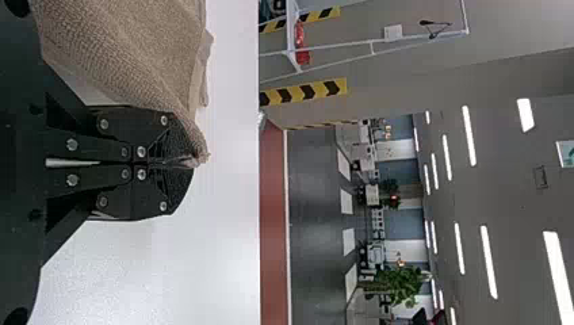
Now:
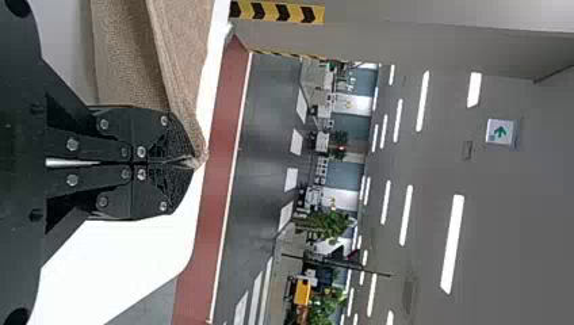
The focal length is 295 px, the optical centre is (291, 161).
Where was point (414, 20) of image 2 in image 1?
[439, 68]
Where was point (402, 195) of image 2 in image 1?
[477, 238]
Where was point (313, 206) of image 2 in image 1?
[378, 265]
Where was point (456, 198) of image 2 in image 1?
[547, 235]
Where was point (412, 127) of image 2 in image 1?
[466, 162]
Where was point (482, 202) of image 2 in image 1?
out of view
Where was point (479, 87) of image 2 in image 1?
[531, 110]
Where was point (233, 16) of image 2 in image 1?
[263, 105]
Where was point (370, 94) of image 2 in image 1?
[409, 136]
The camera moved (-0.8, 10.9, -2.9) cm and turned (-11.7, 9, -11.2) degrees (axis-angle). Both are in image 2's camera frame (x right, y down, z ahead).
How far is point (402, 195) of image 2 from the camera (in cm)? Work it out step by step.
Match in image 1: (477, 238)
Lens distortion: small
Corrected for the turn = (477, 238) rotated by (11.7, -9, 11.2) degrees = (402, 199)
Disparity in y = 199 - 195 = 4 px, too small to triangulate
Estimated depth ~ 686.2 cm
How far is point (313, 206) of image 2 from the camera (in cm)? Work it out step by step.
Match in image 1: (378, 265)
Lens distortion: small
Corrected for the turn = (378, 265) rotated by (11.7, -9, 11.2) degrees = (312, 209)
Disparity in y = 209 - 206 = 3 px, too small to triangulate
Estimated depth ~ 977.5 cm
